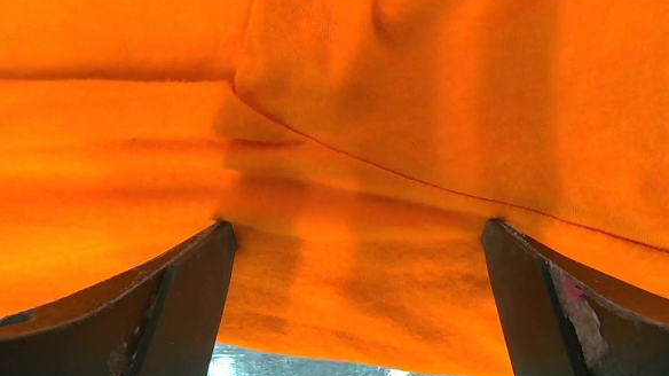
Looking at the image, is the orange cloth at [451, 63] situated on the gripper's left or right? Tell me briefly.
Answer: Easy: right.
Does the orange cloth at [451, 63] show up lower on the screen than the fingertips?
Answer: No.
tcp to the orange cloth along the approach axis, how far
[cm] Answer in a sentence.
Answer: I'd say 3.2 centimetres.
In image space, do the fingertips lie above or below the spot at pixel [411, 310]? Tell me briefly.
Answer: In the image, the fingertips are above the spot at pixel [411, 310].
